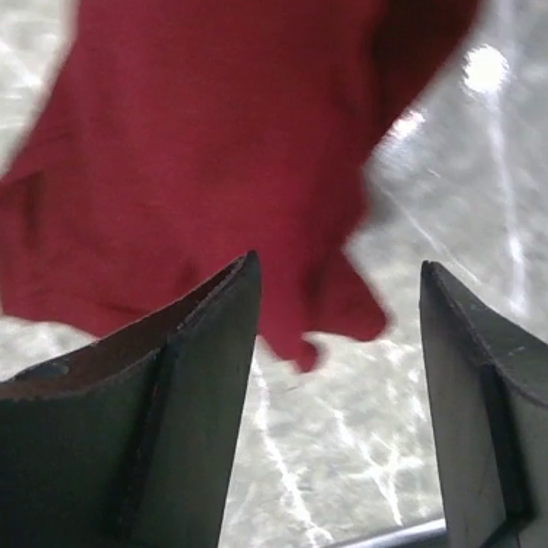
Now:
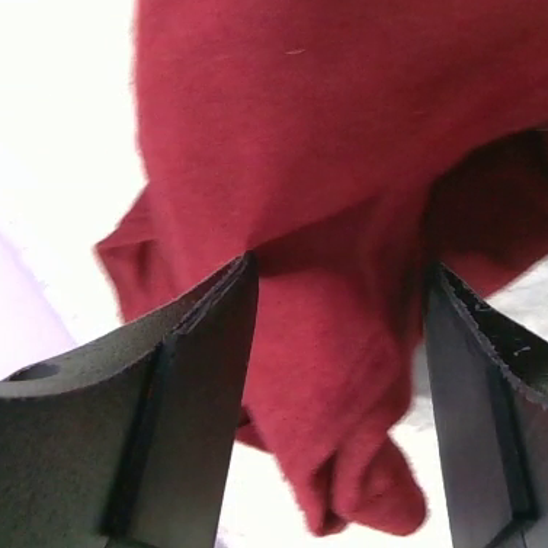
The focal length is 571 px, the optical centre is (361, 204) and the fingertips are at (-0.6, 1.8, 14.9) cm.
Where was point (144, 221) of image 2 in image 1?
[39, 154]
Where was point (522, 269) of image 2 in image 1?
[433, 71]
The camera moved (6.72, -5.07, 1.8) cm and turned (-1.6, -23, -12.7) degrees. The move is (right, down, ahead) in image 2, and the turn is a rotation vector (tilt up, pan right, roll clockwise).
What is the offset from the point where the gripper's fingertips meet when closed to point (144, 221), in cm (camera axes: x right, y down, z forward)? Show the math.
Same point in image 1: (39, 154)
Lens distortion: small
Corrected for the turn = (39, 154) rotated by (1.6, 23, 12.7) degrees = (312, 107)
Shift in x = 312 - 144 = 168 px
Pixels from centre = 312 - 361 = -49 px
Depth = (focal length * move right - pixels from centre * move ahead) / shift = (571 * 6.72 - (-49) * 1.8) / 168 = (3837.12 - (-88.2)) / 168 = 3925.32 / 168 = 23.4 cm
Right of the camera = (x - centre x) * depth / focal length = (144 - 361) * 23.4 / 571 = -8.9 cm
Down from the camera = (y - centre y) * depth / focal length = (221 - 204) * 23.4 / 571 = 0.7 cm
Offset = (right, down, depth) - fingertips = (-8.9, 0.7, 23.4) - (-0.6, 1.8, 14.9) = (-8.3, -1.1, 8.5) cm
Between the fingers? no
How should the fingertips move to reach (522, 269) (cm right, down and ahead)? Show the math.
Same point in image 1: (433, 71)
Lens distortion: small
Corrected for the turn = (433, 71) rotated by (1.6, 23, 12.7) degrees = (729, 82)
Shift in x = 729 - 522 = 207 px
Pixels from centre = 729 - 361 = 368 px
Depth = (focal length * move right - pixels from centre * move ahead) / shift = (571 * 6.72 - 368 * 1.8) / 207 = (3837.12 - 662.4) / 207 = 3174.72 / 207 = 15.3 cm
Right of the camera = (x - centre x) * depth / focal length = (522 - 361) * 15.3 / 571 = 4.3 cm
Down from the camera = (y - centre y) * depth / focal length = (269 - 204) * 15.3 / 571 = 1.7 cm
Offset = (right, down, depth) - fingertips = (4.3, 1.7, 15.3) - (-0.6, 1.8, 14.9) = (4.9, -0.1, 0.4) cm
Between the fingers? maybe
